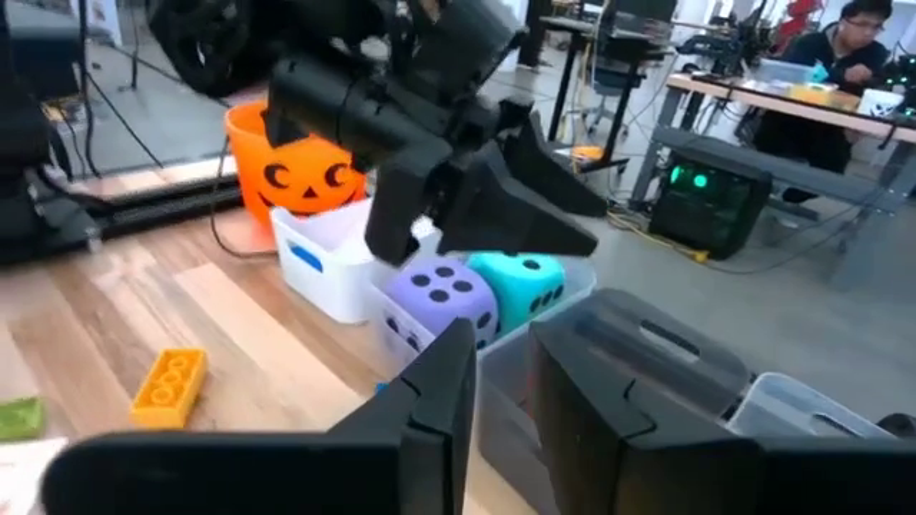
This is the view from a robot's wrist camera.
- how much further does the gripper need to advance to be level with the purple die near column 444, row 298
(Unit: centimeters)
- The purple die near column 444, row 298 is 25 centimeters ahead.
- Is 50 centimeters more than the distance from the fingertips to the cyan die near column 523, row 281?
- yes
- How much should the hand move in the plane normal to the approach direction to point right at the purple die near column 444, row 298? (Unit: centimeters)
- You'd move 2 centimeters to the left and 11 centimeters down.
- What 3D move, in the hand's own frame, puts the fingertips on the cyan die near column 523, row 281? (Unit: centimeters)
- Using the gripper's own axes, the move from the fingertips to the cyan die near column 523, row 281 is 5 centimeters to the right, 11 centimeters down and 30 centimeters forward.
